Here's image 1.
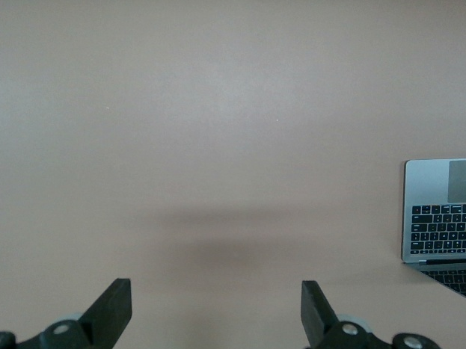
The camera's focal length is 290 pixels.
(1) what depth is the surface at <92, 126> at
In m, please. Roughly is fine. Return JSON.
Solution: {"estimate_m": 0.57}
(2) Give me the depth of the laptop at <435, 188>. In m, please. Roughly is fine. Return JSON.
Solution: {"estimate_m": 0.56}
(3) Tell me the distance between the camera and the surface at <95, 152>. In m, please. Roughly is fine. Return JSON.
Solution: {"estimate_m": 0.57}
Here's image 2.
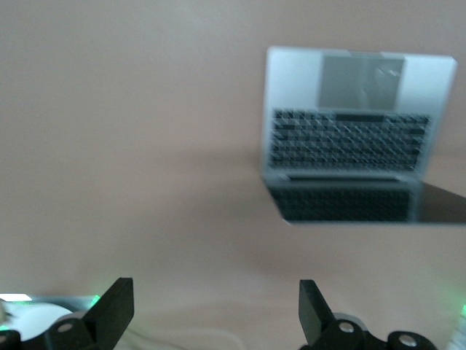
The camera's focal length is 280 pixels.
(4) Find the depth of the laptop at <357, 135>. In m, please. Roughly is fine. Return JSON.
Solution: {"estimate_m": 0.48}
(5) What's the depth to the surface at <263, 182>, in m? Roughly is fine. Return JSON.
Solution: {"estimate_m": 0.51}
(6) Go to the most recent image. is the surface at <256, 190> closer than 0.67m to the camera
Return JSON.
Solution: {"estimate": true}
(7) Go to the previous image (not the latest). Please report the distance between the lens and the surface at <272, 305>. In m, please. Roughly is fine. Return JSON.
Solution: {"estimate_m": 0.60}
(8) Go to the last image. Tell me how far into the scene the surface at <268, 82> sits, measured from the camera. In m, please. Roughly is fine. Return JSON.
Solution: {"estimate_m": 0.45}
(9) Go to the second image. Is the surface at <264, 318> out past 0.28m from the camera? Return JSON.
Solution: {"estimate": true}
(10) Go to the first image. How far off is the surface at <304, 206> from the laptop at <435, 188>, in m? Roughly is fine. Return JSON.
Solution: {"estimate_m": 0.26}
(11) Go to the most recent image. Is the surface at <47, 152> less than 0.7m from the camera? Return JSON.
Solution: {"estimate": true}
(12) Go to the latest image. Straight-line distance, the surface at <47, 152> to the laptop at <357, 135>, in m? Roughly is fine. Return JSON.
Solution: {"estimate_m": 0.53}
